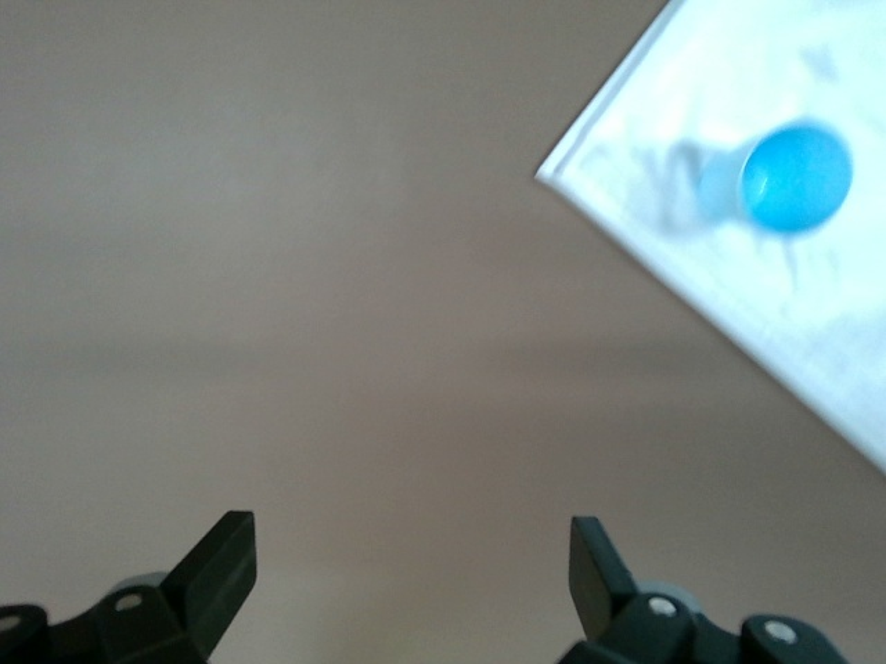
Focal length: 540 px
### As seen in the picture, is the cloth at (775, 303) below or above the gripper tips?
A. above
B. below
A.

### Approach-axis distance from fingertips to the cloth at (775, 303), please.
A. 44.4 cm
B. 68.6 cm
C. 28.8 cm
C.

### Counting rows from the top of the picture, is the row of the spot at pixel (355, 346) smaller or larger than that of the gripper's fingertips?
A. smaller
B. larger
A.

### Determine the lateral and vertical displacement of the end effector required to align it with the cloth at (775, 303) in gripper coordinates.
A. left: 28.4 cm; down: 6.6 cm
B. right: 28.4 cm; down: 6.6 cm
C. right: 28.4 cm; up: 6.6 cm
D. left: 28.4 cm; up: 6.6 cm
C.

